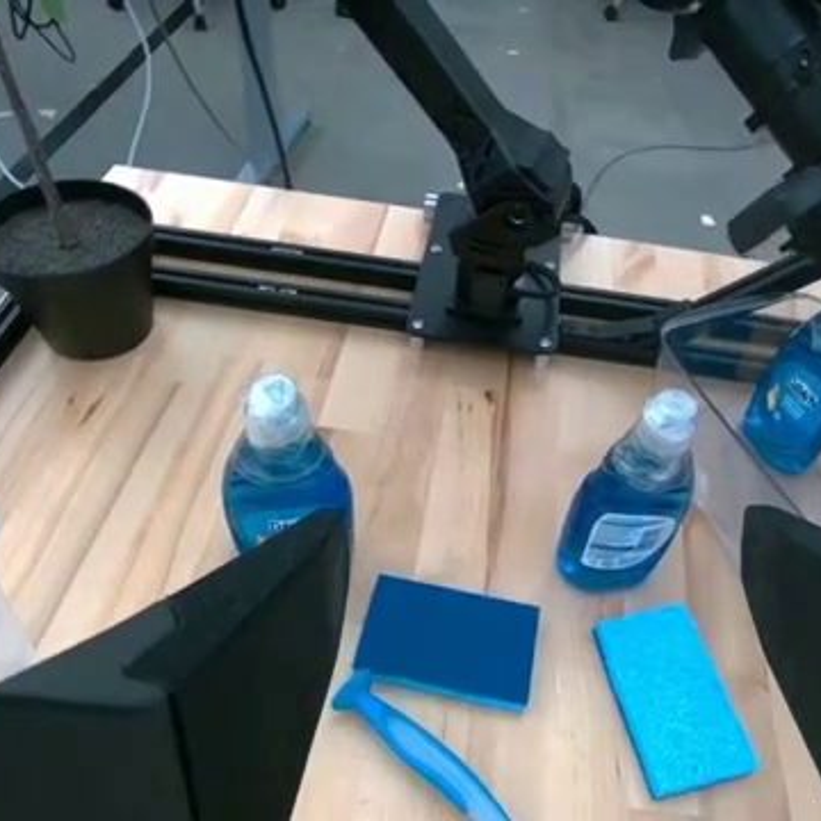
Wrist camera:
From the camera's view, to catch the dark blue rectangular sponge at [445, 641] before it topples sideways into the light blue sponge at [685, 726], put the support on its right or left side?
right
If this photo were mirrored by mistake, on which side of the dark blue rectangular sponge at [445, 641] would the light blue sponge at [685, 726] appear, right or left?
left
